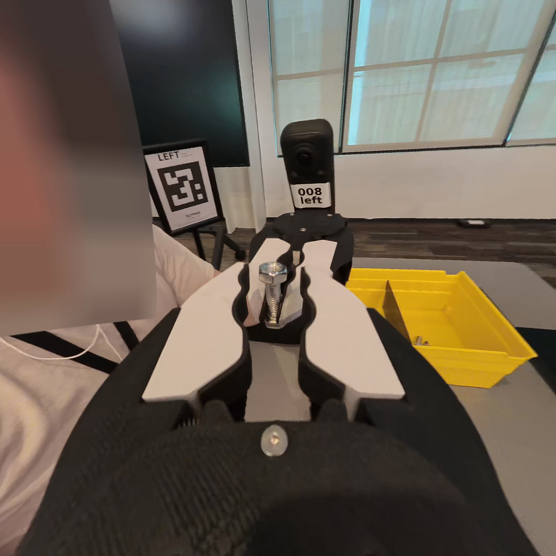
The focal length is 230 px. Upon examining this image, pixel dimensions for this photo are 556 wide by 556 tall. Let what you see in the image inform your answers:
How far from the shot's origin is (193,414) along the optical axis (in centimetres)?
6.4

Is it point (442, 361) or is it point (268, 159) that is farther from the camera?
point (268, 159)

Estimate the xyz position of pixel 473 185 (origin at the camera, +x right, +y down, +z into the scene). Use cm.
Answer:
(205.0, -97.0, 245.2)

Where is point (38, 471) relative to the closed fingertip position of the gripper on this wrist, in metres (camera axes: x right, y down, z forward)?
(-0.228, 0.191, 0.078)

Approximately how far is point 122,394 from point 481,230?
10.832 ft

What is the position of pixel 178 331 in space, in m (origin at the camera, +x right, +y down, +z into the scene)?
(-0.036, 0.019, 0.083)

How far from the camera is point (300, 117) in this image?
2460mm

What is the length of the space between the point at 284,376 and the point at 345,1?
9.797ft

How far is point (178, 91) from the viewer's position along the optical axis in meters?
1.205

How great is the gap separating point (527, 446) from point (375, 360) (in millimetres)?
442

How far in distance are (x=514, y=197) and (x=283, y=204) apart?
2.438 meters

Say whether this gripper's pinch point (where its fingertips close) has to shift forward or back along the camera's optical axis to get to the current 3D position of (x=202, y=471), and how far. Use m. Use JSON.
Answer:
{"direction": "back", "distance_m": 0.100}

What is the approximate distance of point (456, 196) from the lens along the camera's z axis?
2535 millimetres

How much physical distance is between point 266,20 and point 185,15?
1549 millimetres

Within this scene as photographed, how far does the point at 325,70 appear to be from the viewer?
2.223 metres

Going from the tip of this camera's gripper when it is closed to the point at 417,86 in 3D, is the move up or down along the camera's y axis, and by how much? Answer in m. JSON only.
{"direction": "up", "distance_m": 1.774}

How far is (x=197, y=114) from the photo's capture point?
125.3 centimetres

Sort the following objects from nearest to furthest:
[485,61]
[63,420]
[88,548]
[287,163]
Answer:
[88,548]
[287,163]
[63,420]
[485,61]

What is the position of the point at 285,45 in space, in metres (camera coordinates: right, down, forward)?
(0.066, -2.170, 2.181)

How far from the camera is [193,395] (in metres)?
0.063

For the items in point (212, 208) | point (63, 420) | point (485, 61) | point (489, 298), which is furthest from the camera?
point (485, 61)

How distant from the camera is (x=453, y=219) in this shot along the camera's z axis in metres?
2.680

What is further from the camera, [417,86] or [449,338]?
[417,86]

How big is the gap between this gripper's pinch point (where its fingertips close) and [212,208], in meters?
0.907

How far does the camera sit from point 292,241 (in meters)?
0.223

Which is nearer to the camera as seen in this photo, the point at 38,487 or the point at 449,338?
the point at 38,487

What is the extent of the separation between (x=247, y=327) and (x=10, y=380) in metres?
0.343
